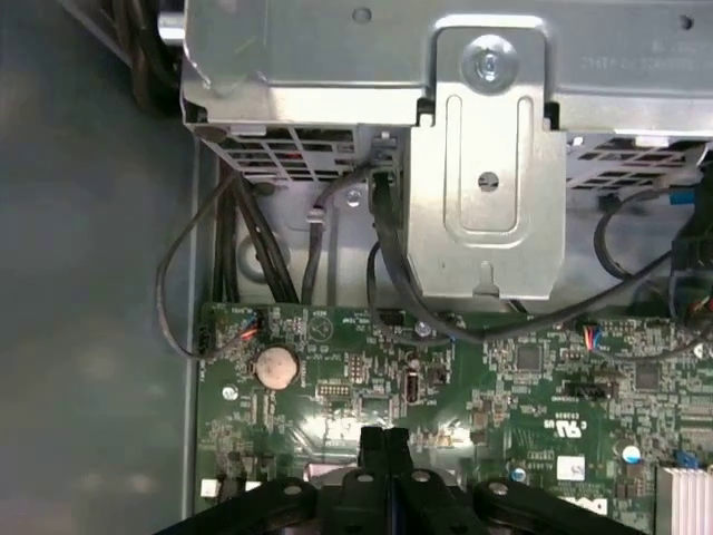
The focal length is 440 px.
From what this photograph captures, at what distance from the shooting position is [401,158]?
0.149 metres

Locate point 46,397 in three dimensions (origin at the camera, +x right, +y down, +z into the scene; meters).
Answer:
(-0.078, 0.032, 0.110)

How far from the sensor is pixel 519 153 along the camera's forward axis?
5.33 inches

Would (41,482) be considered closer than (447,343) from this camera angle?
Yes

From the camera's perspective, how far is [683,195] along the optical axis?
0.652 ft

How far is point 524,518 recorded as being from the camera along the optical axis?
99mm

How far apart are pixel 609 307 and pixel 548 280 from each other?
0.112 metres

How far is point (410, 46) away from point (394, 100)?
17 mm

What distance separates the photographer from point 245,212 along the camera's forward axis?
22.7cm

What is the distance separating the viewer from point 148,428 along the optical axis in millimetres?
174

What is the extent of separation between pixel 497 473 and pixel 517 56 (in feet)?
0.597

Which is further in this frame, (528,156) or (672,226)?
(672,226)

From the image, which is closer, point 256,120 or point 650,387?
point 256,120

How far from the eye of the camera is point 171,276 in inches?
7.48

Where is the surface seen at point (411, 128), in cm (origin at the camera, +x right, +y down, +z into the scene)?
(1.8, -4.5, 13.7)

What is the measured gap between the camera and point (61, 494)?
11.9 centimetres

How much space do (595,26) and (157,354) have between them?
195 millimetres
